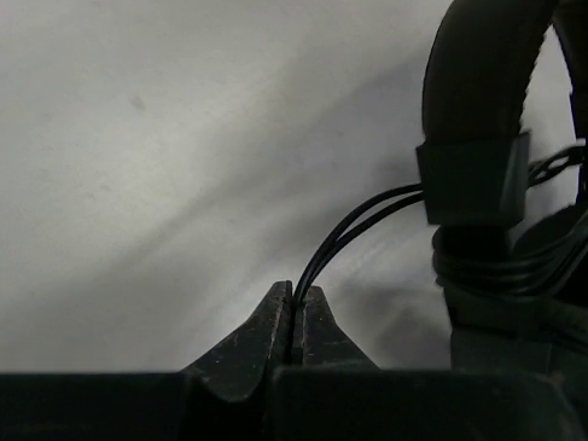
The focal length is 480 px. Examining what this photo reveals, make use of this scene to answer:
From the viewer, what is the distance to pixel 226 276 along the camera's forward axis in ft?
0.672

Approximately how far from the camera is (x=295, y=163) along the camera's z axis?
8.62 inches

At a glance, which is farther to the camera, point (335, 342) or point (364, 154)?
point (364, 154)

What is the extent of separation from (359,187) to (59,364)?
0.148 m

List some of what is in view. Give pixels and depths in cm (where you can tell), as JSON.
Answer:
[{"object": "coils", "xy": [500, 267], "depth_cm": 14.2}, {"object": "thin cable", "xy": [355, 218]}]

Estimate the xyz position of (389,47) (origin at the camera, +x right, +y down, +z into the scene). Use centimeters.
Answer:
(4.8, -8.7, 24.0)

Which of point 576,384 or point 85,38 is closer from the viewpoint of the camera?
point 576,384

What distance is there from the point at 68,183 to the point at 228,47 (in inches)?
3.49

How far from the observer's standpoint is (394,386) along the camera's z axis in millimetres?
33

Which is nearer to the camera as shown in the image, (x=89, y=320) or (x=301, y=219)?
(x=89, y=320)

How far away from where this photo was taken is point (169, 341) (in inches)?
7.68

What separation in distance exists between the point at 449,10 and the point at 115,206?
141 millimetres

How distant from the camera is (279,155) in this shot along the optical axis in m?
0.217

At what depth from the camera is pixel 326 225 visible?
0.727 feet

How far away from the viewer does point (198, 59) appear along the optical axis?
20.8cm

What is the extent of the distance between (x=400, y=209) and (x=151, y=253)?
11.8 cm

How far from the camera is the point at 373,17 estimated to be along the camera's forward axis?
0.238 meters

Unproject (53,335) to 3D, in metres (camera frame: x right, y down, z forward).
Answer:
(-0.091, 0.044, 0.182)
